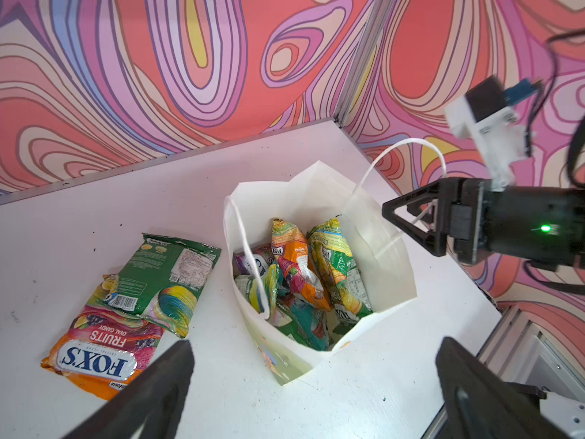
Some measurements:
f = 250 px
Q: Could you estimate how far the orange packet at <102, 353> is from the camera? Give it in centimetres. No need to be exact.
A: about 37 cm
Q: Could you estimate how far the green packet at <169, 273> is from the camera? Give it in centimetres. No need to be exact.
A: about 43 cm
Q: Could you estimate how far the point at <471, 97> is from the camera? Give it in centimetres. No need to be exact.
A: about 21 cm
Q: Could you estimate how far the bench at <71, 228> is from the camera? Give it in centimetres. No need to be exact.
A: about 48 cm
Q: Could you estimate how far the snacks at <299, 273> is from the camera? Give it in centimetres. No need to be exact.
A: about 34 cm
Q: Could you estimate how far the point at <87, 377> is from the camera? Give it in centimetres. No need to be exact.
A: about 36 cm
